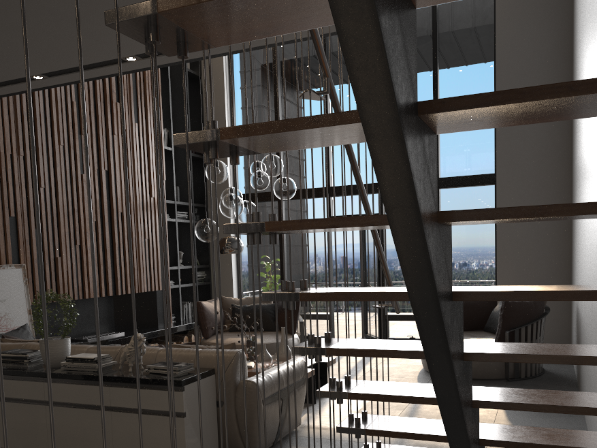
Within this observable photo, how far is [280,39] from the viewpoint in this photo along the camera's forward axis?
3477 millimetres

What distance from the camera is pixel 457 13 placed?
9.16 meters

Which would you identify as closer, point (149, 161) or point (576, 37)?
point (576, 37)

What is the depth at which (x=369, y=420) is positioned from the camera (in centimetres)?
271

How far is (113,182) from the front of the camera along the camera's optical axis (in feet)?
25.8

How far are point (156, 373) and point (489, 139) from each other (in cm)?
664

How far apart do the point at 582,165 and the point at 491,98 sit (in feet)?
16.2

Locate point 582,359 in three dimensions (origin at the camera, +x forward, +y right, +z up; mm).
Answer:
(1829, 886, -423)

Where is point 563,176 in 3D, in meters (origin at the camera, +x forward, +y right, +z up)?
(8.25, 3.58, 0.63)

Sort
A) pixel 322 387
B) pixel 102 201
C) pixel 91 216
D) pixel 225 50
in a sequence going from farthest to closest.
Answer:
pixel 102 201
pixel 225 50
pixel 322 387
pixel 91 216

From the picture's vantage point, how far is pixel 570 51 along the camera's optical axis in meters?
8.31

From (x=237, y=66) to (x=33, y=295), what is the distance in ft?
18.4

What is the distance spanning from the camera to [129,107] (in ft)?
27.4

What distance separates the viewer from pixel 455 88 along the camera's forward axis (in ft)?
29.9

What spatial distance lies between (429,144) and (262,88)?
9.16m

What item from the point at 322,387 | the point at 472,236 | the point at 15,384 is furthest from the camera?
the point at 472,236

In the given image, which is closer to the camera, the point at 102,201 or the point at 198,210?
the point at 102,201

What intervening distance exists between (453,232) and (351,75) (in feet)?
27.0

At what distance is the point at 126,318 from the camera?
842 centimetres

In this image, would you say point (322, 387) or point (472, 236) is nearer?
point (322, 387)

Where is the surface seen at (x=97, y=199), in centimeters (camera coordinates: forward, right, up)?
(755, -253, 30)

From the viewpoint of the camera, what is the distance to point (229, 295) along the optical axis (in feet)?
33.3

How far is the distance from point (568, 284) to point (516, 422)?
3925 millimetres
